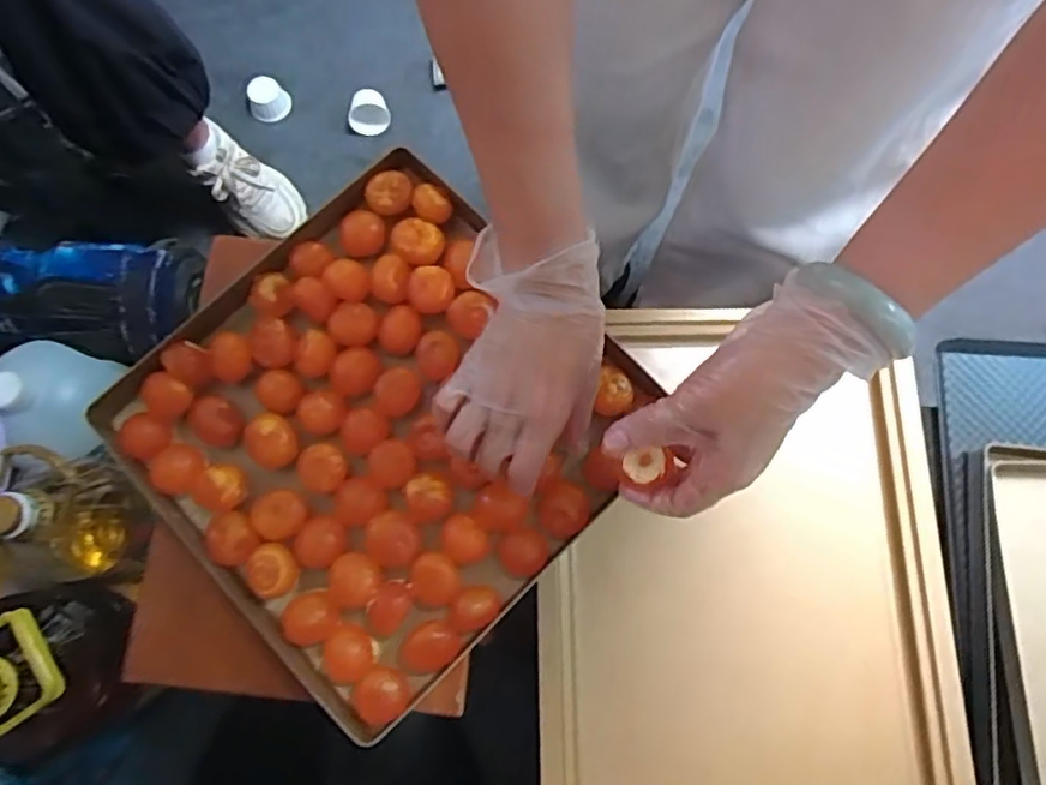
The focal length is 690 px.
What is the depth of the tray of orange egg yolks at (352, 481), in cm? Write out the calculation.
Endpoints: (234, 281), (514, 606)
Real span ≈ 28.2 cm
Apparent span = √((514 - 234)² + (606 - 281)²) = 429 px
Distance from the camera = focal length · real span / apparent span = 690 · 28.2 / 429 = 45.4 cm
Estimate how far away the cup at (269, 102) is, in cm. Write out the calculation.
Endpoints: (268, 76), (268, 123)
Real span ≈ 8.0 cm
Apparent span = 123 - 76 = 47 px
Distance from the camera = focal length · real span / apparent span = 690 · 8.0 / 47 = 117.4 cm
